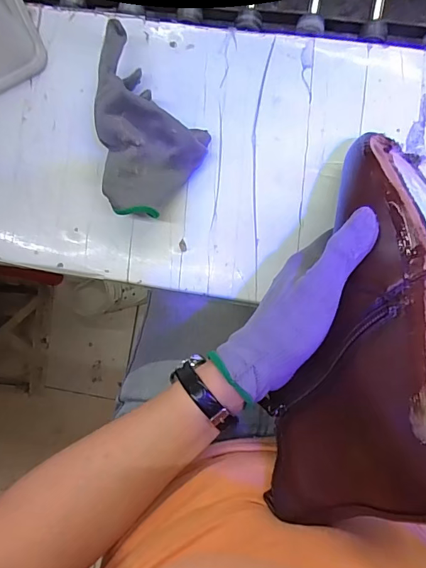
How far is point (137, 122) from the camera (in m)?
0.325
